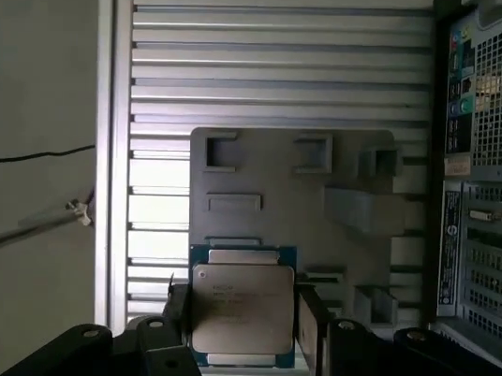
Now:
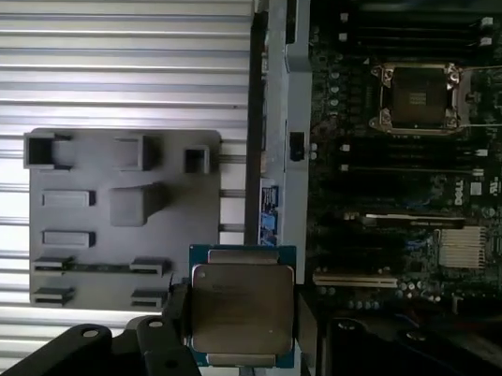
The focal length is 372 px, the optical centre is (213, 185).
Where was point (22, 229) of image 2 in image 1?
[179, 235]
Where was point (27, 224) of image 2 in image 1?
[186, 230]
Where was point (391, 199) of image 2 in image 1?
out of view
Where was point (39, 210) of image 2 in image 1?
[203, 216]
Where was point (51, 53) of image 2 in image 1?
[213, 48]
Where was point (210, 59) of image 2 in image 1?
[383, 55]
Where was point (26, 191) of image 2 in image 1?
[184, 194]
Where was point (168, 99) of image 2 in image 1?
[338, 98]
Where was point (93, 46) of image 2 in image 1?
[257, 40]
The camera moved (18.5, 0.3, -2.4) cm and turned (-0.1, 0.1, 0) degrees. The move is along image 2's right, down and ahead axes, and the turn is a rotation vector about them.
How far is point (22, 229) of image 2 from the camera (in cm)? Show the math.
Same point in image 1: (179, 235)
Lens distortion: small
Corrected for the turn = (179, 235) rotated by (0.1, -0.1, 0) degrees = (178, 234)
Parallax in x = 178 − 22 = 156 px
Pixels from centre = 178 − 213 = -35 px
Depth = (focal length × move right − pixels from centre × move ahead) ÷ parallax = (372 × 18.5 − (-35) × (-2.4)) ÷ 156 = (6882 − 84) ÷ 156 = 6798 ÷ 156 = 43.6 cm
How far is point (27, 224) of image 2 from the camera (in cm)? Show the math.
Same point in image 1: (186, 230)
Lens distortion: small
Corrected for the turn = (186, 230) rotated by (0.1, -0.1, 0) degrees = (185, 229)
Parallax in x = 185 − 27 = 158 px
Pixels from centre = 185 − 213 = -28 px
Depth = (focal length × move right − pixels from centre × move ahead) ÷ parallax = (372 × 18.5 − (-28) × (-2.4)) ÷ 158 = (6882 − 67.2) ÷ 158 = 6814.8 ÷ 158 = 43.1 cm
